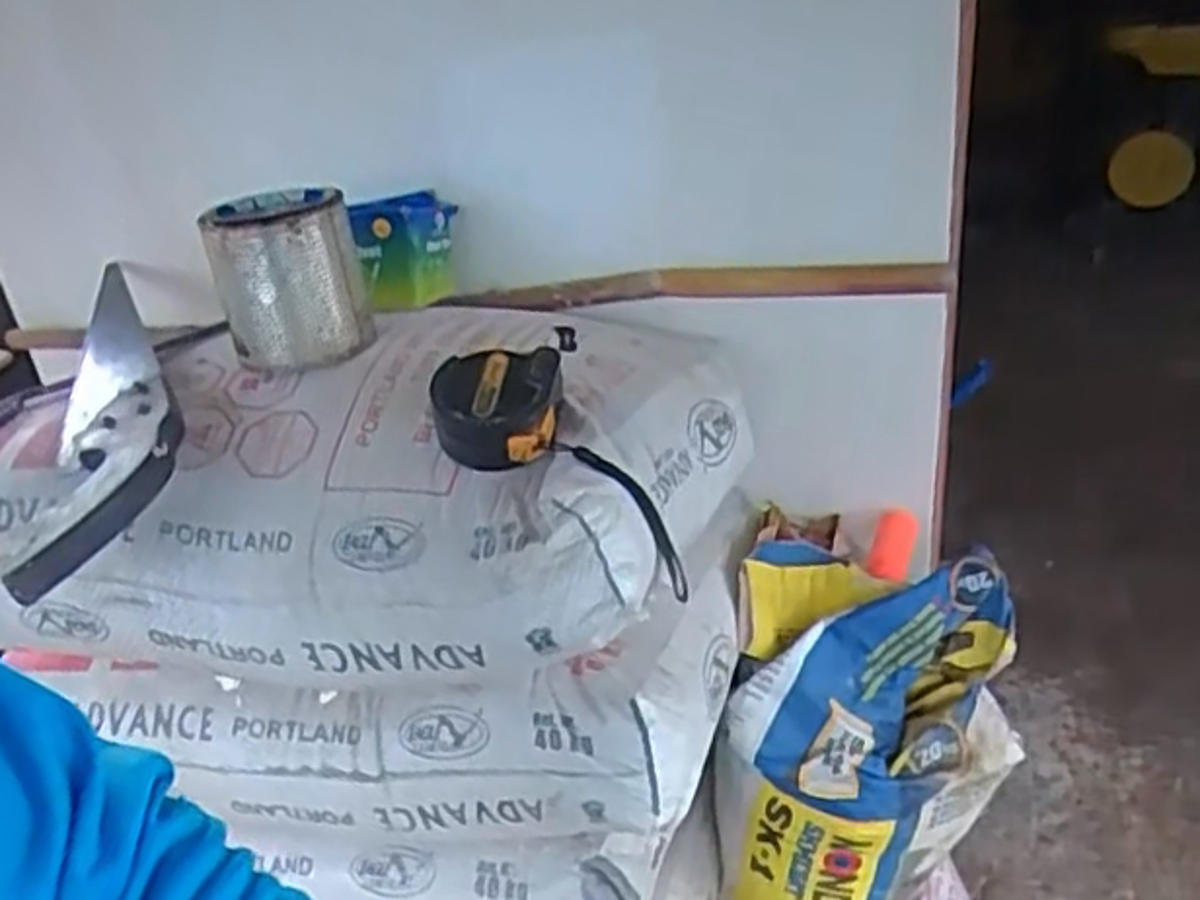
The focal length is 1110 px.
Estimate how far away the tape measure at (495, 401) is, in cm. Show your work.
Opposite edges: (428, 395), (562, 395)
Actual size ≈ 8.1 cm
Size in the image = 562 - 428 = 134 px
Depth = focal length * actual size / size in the image = 1110 * 8.1 / 134 = 67.1 cm
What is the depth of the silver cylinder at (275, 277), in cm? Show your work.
Opposite edges: (265, 192), (310, 367)
Actual size ≈ 12.6 cm
Size in the image = sqrt((310 - 265)^2 + (367 - 192)^2) = 181 px
Depth = focal length * actual size / size in the image = 1110 * 12.6 / 181 = 77.3 cm
